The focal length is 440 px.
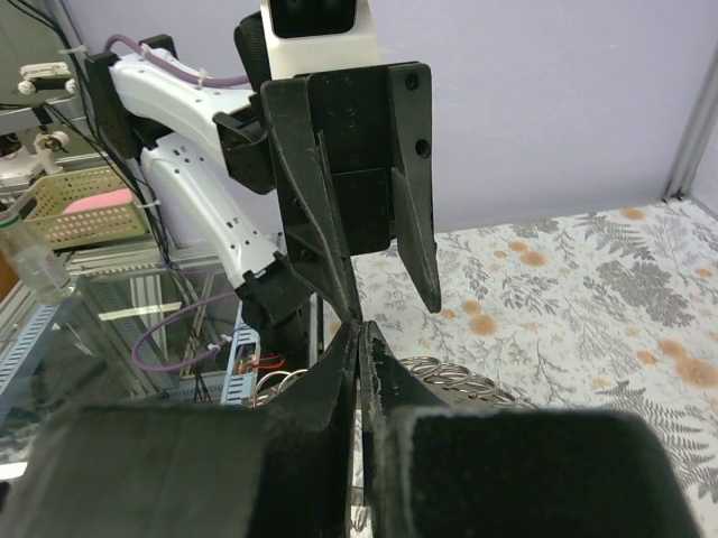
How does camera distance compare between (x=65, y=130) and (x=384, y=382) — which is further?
(x=65, y=130)

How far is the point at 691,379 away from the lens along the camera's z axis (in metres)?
0.532

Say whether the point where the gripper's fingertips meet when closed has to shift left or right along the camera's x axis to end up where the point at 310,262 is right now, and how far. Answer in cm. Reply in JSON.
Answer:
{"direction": "left", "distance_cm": 2.8}

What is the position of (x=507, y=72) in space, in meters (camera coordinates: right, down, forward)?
(0.238, -0.333, 0.718)

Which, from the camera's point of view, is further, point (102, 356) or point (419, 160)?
point (102, 356)

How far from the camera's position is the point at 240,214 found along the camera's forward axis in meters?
0.538

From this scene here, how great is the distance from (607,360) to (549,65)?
0.480m

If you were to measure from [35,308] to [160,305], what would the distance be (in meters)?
0.236

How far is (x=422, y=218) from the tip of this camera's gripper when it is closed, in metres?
0.076

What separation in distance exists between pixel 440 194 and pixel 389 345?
361mm

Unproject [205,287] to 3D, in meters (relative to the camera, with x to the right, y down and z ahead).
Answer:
(-0.284, 0.024, 0.792)

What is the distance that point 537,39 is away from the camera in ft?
2.264

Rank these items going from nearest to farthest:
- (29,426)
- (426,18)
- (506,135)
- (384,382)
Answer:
(384,382)
(29,426)
(426,18)
(506,135)

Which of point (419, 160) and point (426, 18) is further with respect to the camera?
point (426, 18)

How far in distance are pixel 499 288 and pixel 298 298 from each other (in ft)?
1.058

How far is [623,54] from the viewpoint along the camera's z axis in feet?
2.338

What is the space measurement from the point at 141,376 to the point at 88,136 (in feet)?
1.311

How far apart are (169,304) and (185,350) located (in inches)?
5.10

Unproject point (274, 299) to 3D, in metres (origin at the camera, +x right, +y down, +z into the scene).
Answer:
(-0.108, 0.032, 0.537)

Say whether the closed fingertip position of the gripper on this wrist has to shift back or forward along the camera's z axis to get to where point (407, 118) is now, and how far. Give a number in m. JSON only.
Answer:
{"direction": "forward", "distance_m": 0.064}

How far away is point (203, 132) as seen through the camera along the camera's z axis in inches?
15.35

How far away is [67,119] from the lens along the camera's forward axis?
0.682m

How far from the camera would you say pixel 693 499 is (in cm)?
43.1

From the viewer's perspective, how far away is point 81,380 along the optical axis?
64.1cm

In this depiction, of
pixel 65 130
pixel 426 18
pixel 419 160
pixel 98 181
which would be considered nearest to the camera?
pixel 419 160

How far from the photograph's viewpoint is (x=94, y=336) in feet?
2.339

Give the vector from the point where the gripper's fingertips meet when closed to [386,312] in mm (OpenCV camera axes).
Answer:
(37, 40, 528)
